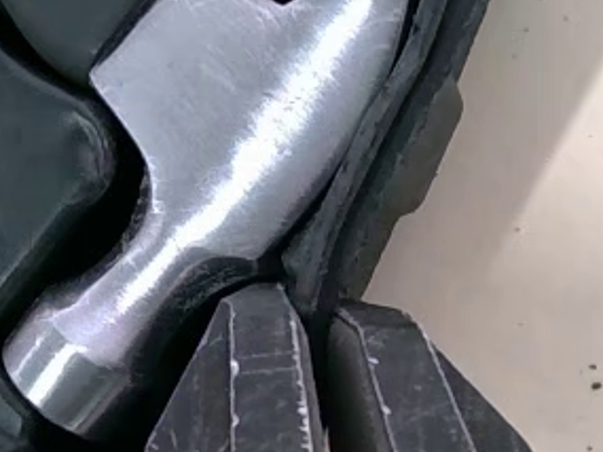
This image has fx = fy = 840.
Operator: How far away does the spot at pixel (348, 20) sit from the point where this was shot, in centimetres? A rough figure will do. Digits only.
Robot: 10
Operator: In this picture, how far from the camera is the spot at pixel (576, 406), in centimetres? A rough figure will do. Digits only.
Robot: 12
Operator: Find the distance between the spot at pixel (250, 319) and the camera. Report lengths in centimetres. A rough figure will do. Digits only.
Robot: 9
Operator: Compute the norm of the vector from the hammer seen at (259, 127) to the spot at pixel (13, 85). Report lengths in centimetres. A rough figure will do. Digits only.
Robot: 4
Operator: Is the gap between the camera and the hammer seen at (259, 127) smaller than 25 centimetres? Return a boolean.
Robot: True
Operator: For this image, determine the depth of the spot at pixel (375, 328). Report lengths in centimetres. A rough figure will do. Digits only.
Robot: 9
